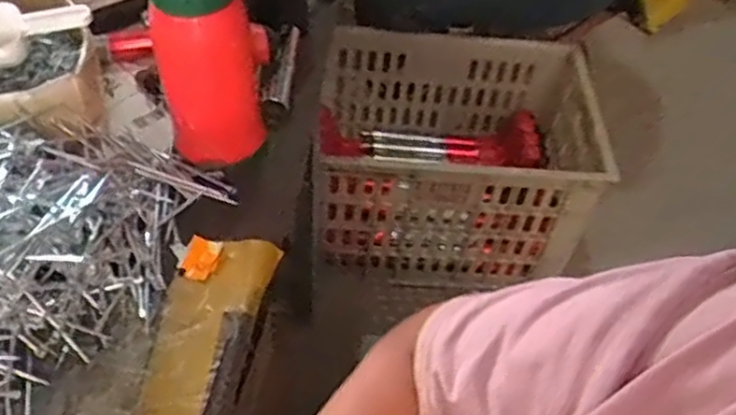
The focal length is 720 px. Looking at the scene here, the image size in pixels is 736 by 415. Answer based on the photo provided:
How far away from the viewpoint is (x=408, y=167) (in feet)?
3.62

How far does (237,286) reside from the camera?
0.58 meters

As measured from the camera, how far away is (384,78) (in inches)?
56.32

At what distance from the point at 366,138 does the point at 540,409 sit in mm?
1211

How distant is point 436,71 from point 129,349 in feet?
3.20

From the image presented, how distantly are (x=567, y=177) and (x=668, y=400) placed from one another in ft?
2.85

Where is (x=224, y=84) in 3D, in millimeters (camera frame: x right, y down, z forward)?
(-118, -101, 596)

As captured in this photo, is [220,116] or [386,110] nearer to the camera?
[220,116]

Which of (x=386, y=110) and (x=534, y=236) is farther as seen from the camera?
(x=386, y=110)

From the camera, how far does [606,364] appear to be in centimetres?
28.6

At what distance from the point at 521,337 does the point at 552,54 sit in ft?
3.62

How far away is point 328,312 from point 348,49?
50.1 centimetres

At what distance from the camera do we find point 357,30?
1.33 metres

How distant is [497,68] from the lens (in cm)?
136.4

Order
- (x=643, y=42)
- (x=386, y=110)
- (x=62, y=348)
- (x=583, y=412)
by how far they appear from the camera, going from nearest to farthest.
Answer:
(x=583, y=412) < (x=62, y=348) < (x=386, y=110) < (x=643, y=42)

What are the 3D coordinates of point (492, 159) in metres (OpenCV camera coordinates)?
(0.255, -0.098, 1.474)

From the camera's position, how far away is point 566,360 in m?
0.31

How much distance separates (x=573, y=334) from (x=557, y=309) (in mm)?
23

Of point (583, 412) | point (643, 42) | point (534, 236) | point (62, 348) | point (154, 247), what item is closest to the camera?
point (583, 412)

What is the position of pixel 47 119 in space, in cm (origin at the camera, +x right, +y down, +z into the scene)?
(-27.4, -7.5, 61.6)

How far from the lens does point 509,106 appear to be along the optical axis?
145.8 centimetres

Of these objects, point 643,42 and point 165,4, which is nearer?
point 165,4

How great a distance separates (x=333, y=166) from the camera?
3.550 feet
